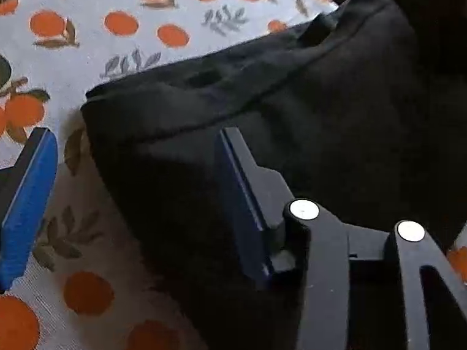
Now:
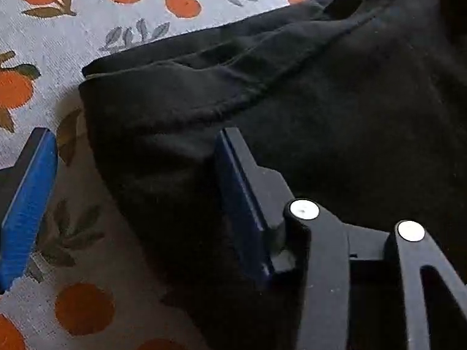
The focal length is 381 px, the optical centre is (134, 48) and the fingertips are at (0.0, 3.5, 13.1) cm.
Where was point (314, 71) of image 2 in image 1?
[287, 93]
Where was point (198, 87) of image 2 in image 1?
[185, 105]
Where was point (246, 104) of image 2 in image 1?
[226, 118]
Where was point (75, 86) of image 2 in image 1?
[79, 107]
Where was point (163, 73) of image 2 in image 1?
[154, 93]
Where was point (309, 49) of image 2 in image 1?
[282, 75]
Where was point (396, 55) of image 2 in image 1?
[363, 78]
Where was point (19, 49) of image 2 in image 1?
[31, 76]
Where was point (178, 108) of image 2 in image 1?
[167, 123]
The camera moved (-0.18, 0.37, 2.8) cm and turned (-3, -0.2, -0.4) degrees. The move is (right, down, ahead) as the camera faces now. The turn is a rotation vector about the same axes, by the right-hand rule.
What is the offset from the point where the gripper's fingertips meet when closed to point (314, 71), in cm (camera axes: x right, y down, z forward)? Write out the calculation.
Same point in image 1: (287, 93)
Lens distortion: too large to triangulate
Depth by eye ~ 14.5 cm
Right of the camera ~ 7.5 cm
Down from the camera ~ 1.0 cm
From the fingertips = (right, down, depth) - fingertips = (7.5, 1.0, 14.5) - (0.0, 3.5, 13.1) = (7.5, -2.5, 1.4) cm
Would the fingertips close on that exact spot? no
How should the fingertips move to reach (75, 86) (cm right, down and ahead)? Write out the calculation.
Same point in image 1: (79, 107)
Lens distortion: small
With the camera's turn undone = (79, 107) rotated by (3, 0.2, 0.4) degrees = (80, 86)
Shift in x = 80 - 75 = 5 px, too small to triangulate
Depth by eye ~ 15.5 cm
Right of the camera = (x - centre x) * depth / focal length = (75 - 134) * 15.5 / 381 = -2.4 cm
Down from the camera = (y - centre y) * depth / focal length = (86 - 48) * 15.5 / 381 = 1.5 cm
From the fingertips = (right, down, depth) - fingertips = (-2.4, 1.5, 15.5) - (0.0, 3.5, 13.1) = (-2.4, -2.0, 2.4) cm
Would the fingertips close on that exact spot? no
